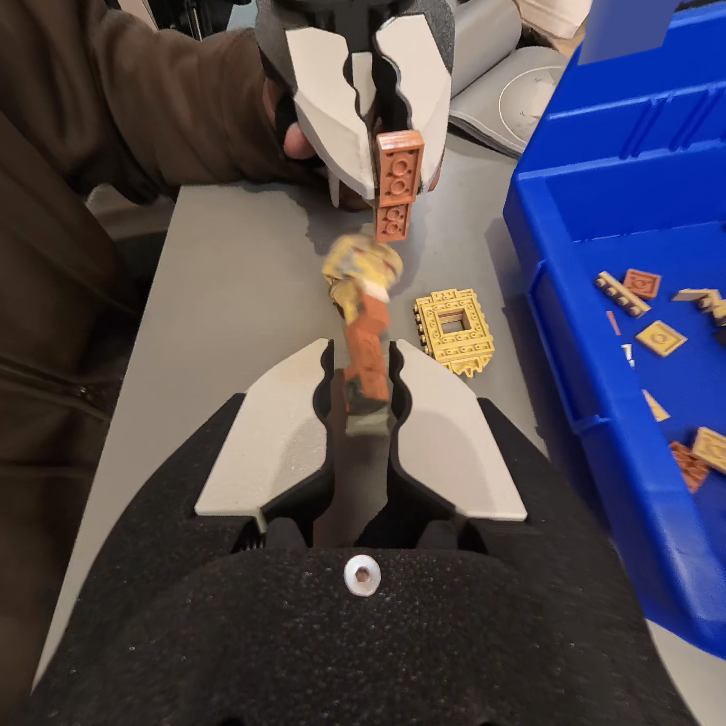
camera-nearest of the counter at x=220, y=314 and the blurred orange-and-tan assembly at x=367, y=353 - the blurred orange-and-tan assembly
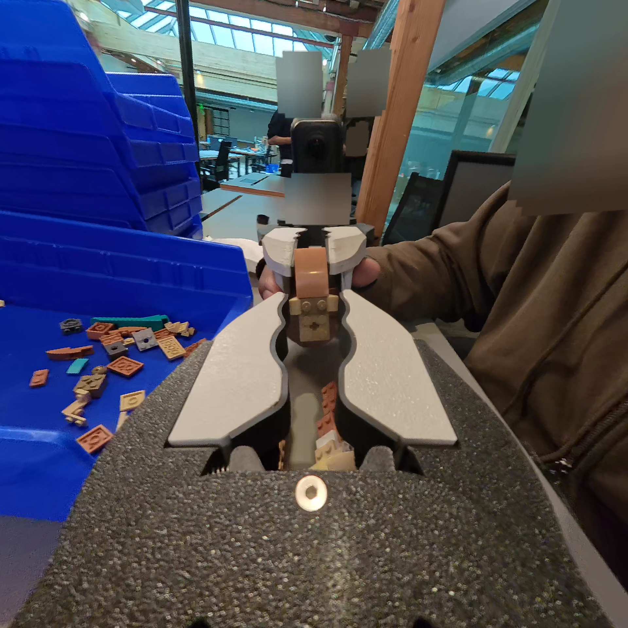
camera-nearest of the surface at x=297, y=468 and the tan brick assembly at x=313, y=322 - the tan brick assembly at x=313, y=322
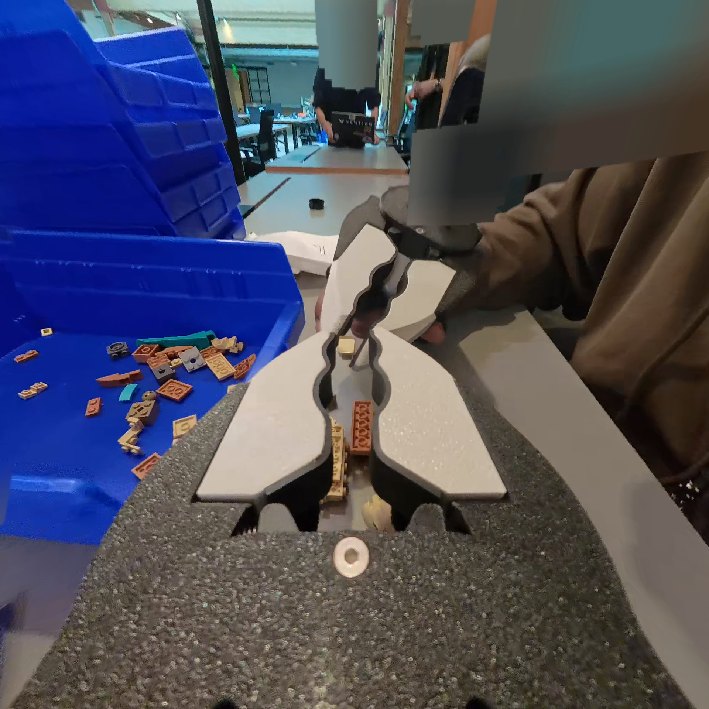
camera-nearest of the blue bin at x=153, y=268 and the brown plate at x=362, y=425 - the brown plate
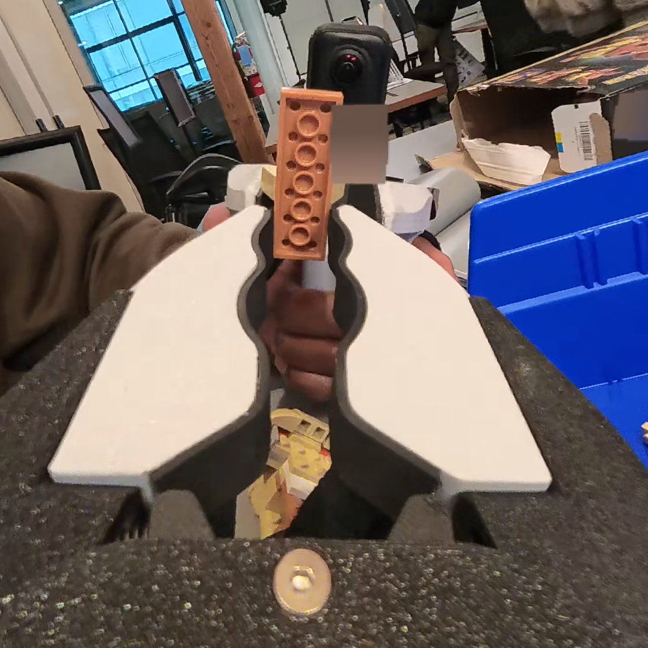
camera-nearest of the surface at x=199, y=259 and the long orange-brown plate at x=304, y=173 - the surface at x=199, y=259
